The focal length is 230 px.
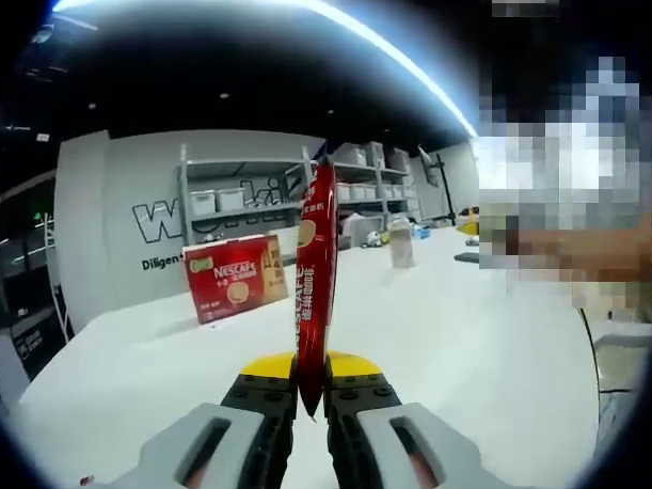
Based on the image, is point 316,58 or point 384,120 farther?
point 384,120

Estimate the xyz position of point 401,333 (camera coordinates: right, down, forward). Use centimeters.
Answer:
(10.9, 12.7, 29.1)

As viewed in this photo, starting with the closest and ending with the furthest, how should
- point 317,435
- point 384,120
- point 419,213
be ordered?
1. point 317,435
2. point 384,120
3. point 419,213

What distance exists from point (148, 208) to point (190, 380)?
2.616 metres

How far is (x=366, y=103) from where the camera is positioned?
9.146 ft

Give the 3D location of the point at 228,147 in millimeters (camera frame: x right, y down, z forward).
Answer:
(-1303, -1316, 2645)

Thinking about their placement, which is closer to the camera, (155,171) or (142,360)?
(142,360)

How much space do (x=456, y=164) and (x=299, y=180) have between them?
10.930ft

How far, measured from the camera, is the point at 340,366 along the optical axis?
0.088 m

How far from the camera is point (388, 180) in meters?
4.164

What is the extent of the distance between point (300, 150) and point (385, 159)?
6.068ft

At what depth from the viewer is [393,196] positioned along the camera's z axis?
3851 millimetres

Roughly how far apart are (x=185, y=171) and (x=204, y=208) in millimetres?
428

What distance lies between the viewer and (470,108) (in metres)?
2.684

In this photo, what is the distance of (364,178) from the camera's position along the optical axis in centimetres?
380.0

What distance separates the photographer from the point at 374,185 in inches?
144.56

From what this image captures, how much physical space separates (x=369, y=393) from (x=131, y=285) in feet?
9.232

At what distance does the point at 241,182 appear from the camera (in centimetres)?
276.9

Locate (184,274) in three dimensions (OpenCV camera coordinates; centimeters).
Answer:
(-166.1, 35.0, 224.4)

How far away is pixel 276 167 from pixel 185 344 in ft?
8.771

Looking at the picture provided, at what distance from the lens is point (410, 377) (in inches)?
7.56

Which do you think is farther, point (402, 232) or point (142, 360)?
point (402, 232)

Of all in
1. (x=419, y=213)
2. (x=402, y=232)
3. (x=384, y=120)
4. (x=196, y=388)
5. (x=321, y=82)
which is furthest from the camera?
(x=419, y=213)
